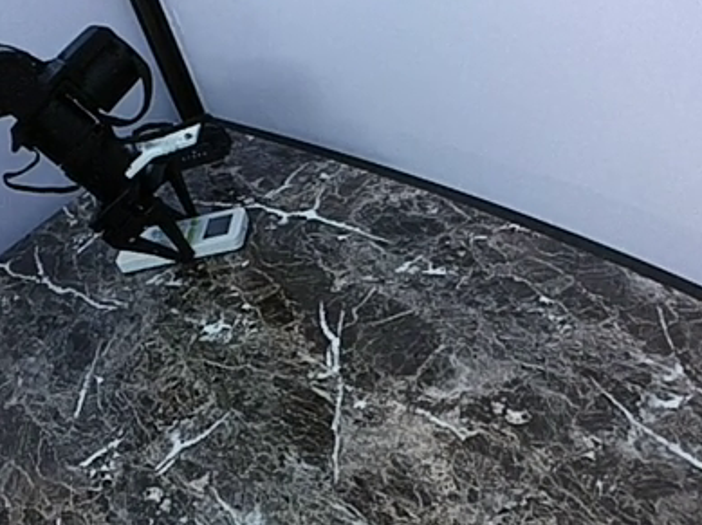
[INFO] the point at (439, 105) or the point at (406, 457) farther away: the point at (439, 105)
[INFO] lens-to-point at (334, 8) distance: 58.7 centimeters
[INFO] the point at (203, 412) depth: 45.0 centimeters
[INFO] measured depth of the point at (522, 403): 39.9 centimeters
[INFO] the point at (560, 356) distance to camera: 42.0 centimeters
